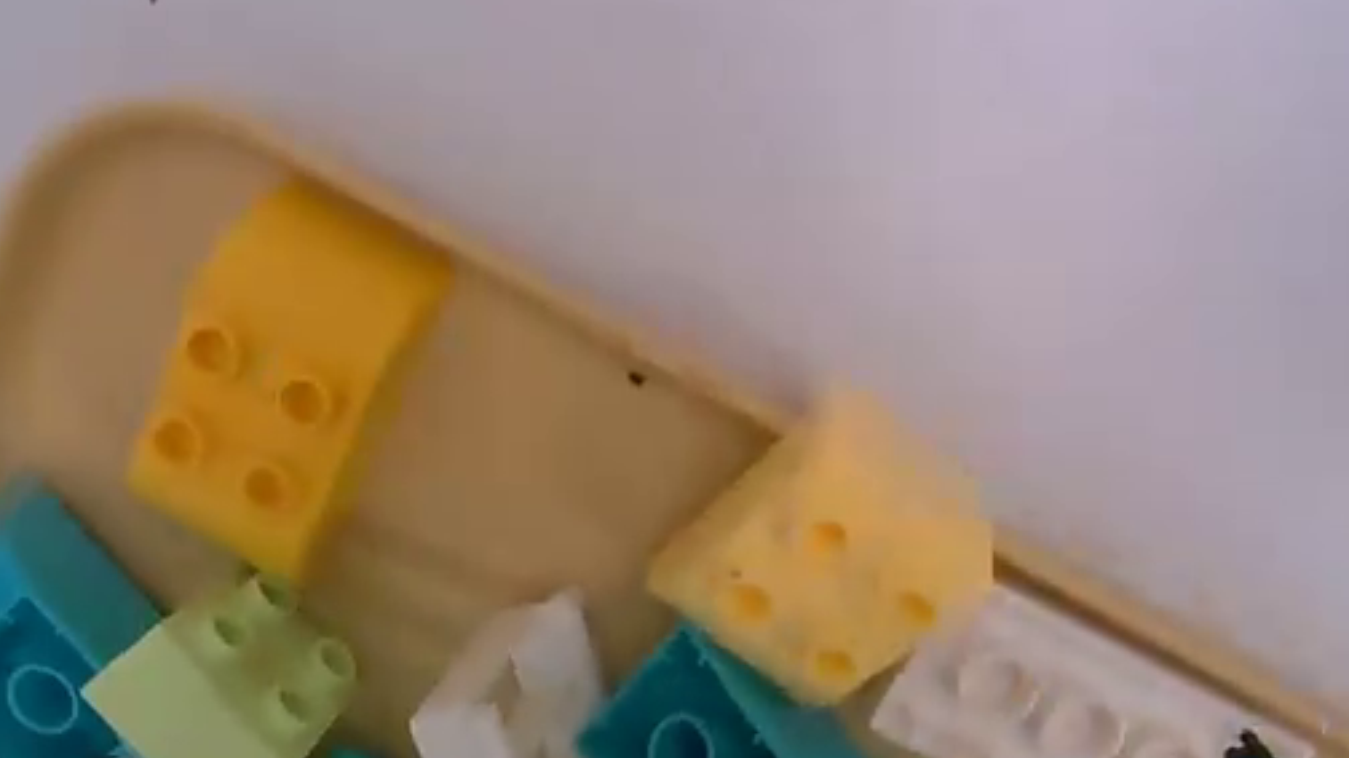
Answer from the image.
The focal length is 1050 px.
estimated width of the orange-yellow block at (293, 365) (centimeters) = 3.3
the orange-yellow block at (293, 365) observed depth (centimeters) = 16.1
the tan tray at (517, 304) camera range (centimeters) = 17.4
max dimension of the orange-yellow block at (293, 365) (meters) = 0.058
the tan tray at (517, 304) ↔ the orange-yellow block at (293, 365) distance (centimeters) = 3.7
